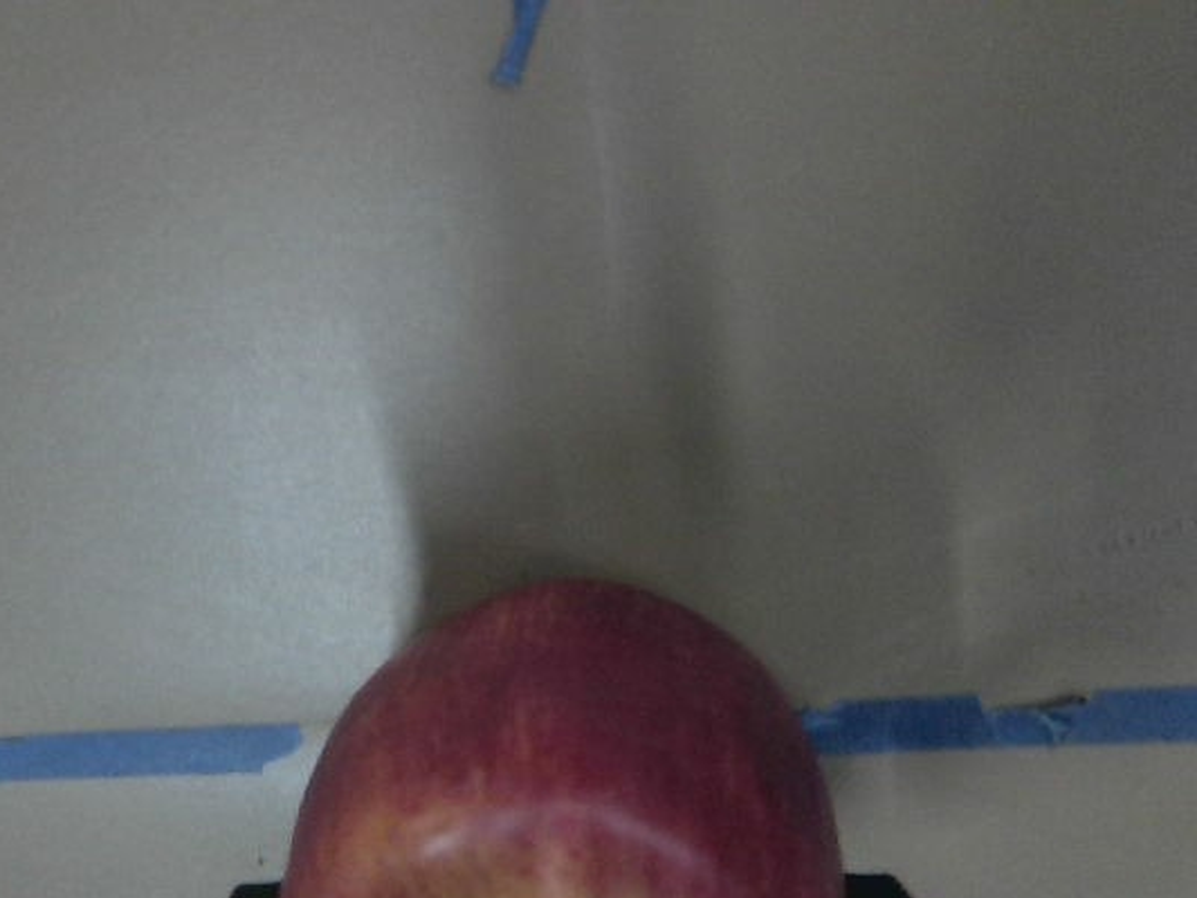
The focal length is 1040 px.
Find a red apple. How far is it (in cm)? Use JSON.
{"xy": [564, 869], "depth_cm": 13.6}
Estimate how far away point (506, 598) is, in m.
0.165
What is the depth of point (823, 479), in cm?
15.5
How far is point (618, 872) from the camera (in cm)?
13.6
